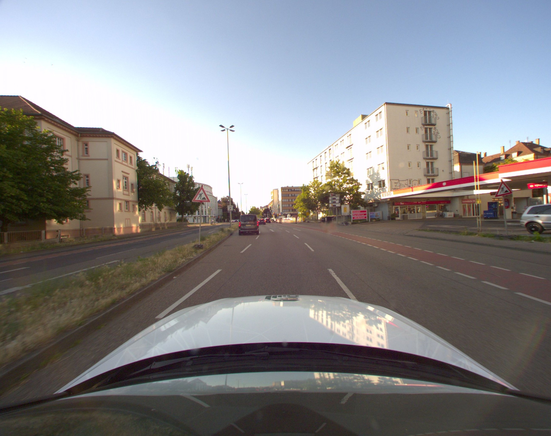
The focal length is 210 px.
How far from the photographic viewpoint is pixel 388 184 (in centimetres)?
3265

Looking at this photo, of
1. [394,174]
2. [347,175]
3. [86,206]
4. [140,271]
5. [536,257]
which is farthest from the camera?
[347,175]

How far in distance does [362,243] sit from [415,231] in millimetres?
7981

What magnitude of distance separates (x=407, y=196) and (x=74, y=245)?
39.7 m

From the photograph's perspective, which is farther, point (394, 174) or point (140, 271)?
point (394, 174)

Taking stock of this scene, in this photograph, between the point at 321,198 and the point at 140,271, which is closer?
the point at 140,271

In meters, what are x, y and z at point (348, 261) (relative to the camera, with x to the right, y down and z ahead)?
(2.31, 1.47, 6.89)

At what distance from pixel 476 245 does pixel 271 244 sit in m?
9.83

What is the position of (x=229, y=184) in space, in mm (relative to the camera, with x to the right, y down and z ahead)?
(-7140, -4464, 29300)

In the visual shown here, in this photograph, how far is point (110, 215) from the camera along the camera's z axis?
26.1 metres

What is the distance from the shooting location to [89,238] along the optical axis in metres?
22.4

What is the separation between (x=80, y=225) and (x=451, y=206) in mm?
54376

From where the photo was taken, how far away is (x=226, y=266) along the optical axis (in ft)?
21.6

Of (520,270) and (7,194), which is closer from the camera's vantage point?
(520,270)

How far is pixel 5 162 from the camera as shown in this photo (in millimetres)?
13217

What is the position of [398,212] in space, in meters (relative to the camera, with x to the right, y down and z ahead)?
(20.03, -0.71, 34.68)

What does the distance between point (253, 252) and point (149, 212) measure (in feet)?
145

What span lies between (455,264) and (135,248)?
14980mm

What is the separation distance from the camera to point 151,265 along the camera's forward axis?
5974 millimetres

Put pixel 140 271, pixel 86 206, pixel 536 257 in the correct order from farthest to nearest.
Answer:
pixel 86 206
pixel 536 257
pixel 140 271

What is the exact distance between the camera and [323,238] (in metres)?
14.1

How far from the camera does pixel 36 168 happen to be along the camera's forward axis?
15.8 m

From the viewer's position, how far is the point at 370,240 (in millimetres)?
12596
